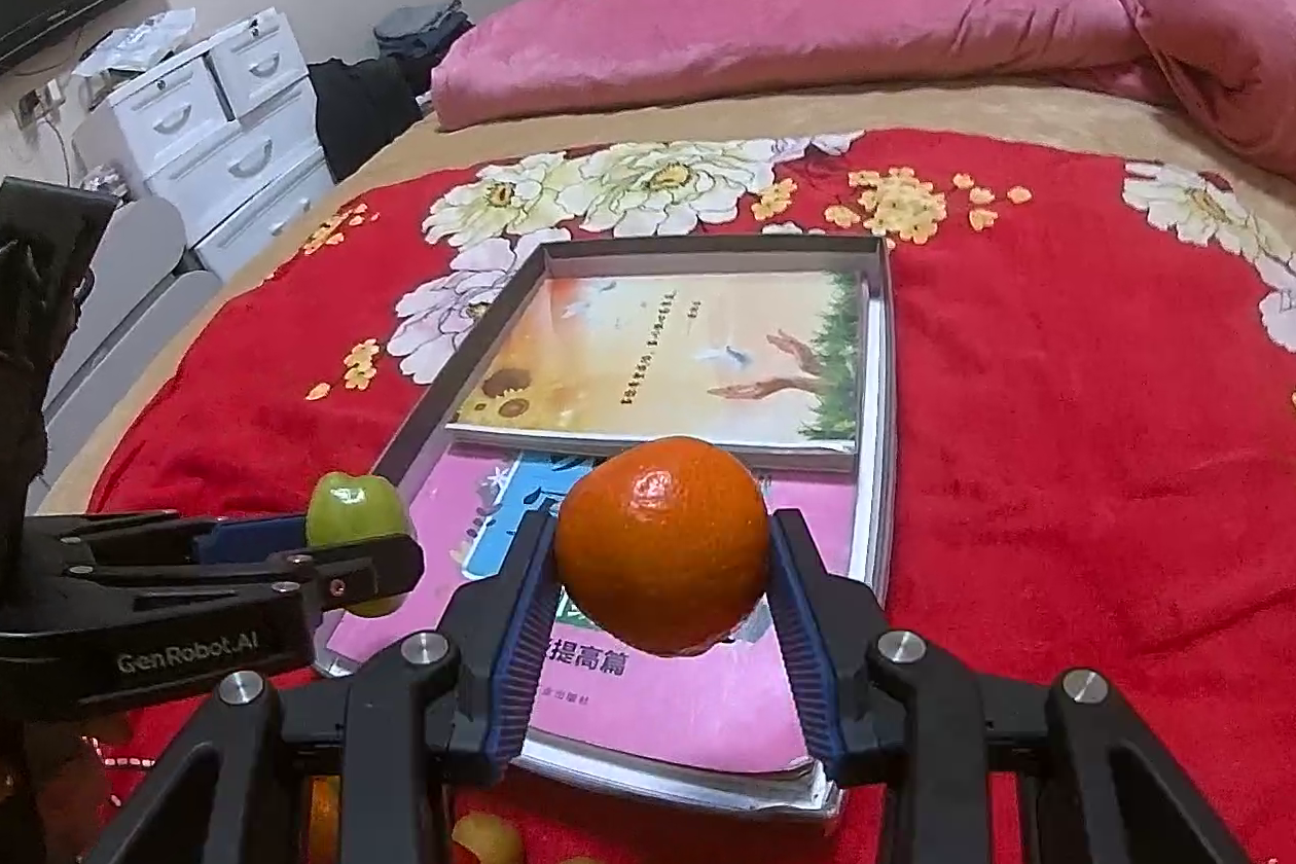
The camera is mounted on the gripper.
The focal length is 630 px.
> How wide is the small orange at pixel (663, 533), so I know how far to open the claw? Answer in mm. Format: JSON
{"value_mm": 38}
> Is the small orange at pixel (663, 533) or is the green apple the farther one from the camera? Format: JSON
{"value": "green apple"}
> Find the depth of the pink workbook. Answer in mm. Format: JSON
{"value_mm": 193}
